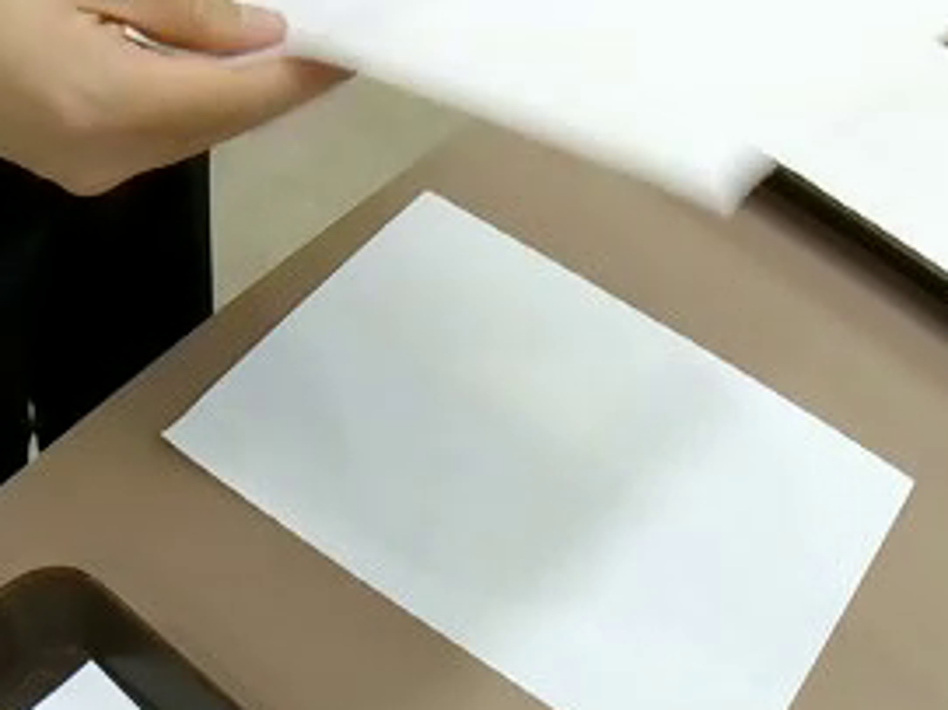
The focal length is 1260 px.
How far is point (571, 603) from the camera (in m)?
0.55
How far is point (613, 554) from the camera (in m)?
0.56
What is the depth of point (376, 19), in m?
0.33
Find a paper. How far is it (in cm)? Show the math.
Pixel: (603, 512)
Endpoints: (298, 308), (818, 650)
Size in pixels = sqrt((818 - 298)**2 + (650 - 308)**2) = 622 px
Real size ~ 29.6 cm
Depth = focal length * real size / size in pixels = 1260 * 29.6 / 622 = 60.0 cm
